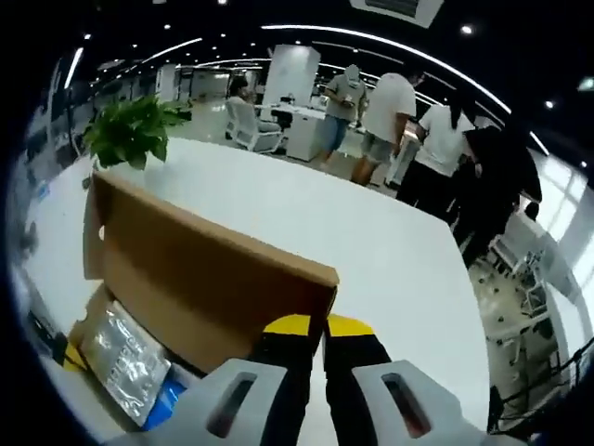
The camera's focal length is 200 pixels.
> Depth estimate for the tabletop at (353,241), please. Use centimetres.
Looks like 50 cm.
> Measure the spot at (242,124) to the tabletop at (353,241), straight line. Use centimetres.
Roughly 202 cm in a straight line.
> the camera and the spot at (240,70) less than 250 cm apart?
nope
